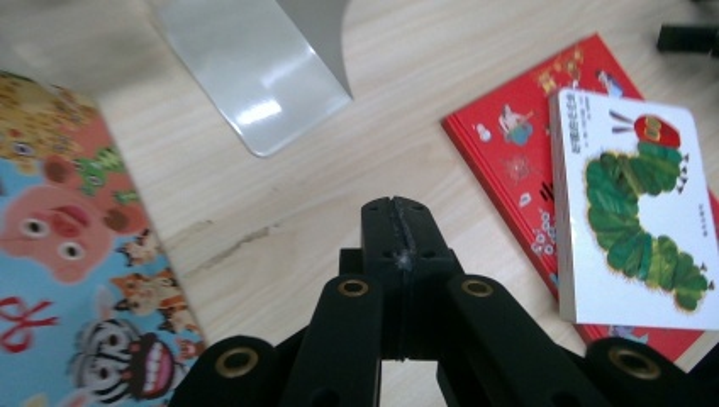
Find the depth of the point at [434, 95]. [centimetres]
=> About 29.3 cm
Find the depth of the point at [85, 370]. [centimetres]
=> About 16.1 cm
Find the depth of the point at [523, 39]. [centimetres]
=> About 32.1 cm
Find the depth of the point at [465, 50]. [centimetres]
=> About 30.7 cm
Find the depth of the point at [568, 197]. [centimetres]
=> About 26.9 cm
Find the depth of the point at [272, 175]. [centimetres]
=> About 25.6 cm
Please give distance of the point at [85, 370] from the point at [465, 50]. [centimetres]
=> About 32.6 cm
